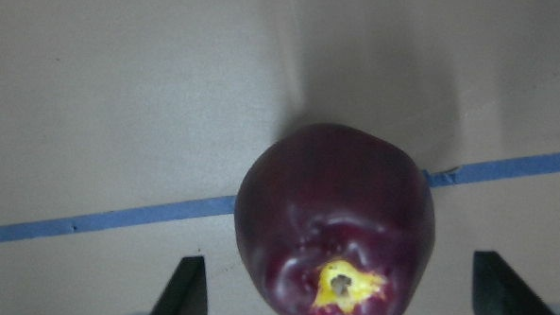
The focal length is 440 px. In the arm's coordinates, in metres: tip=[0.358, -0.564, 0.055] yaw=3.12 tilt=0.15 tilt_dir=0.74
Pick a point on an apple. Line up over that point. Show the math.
Apple: at (334, 211)
Going straight down, the gripper lands at: (336, 263)
Offset right in the image ≈ 0.000 m
Offset up in the image ≈ 0.024 m
Image right, in the arm's axes = (cos(yaw), sin(yaw)) = (cos(3.12), sin(3.12)) = (-1.000, 0.022)
Image up, in the arm's axes = (-sin(yaw), cos(yaw)) = (-0.022, -1.000)
Move = offset right × image right + offset up × image up = 0.000 × (-1.000, 0.022) + 0.024 × (-0.022, -1.000) = (-0.001, -0.024) m
Goal = tip + move = (0.358, -0.564) + (-0.001, -0.024) = (0.357, -0.588) m
Length of the move = √((-0.001)² + (-0.024)²) = 0.024 m
Lined up to begin with (within 0.02 m)? 0.024 ≥ 0.02, so no
